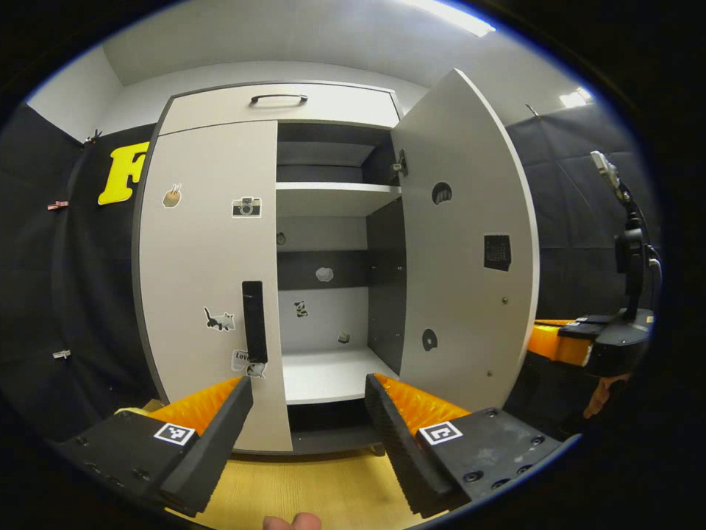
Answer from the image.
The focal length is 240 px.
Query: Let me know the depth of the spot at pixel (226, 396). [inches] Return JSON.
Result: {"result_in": 4.1}
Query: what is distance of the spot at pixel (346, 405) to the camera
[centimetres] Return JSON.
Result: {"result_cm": 66.0}
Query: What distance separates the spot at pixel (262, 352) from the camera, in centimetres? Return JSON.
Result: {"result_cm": 32.6}
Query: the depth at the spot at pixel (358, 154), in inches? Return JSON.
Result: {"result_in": 23.2}
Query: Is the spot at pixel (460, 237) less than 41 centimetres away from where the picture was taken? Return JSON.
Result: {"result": true}
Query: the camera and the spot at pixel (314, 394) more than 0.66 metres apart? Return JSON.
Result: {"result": false}
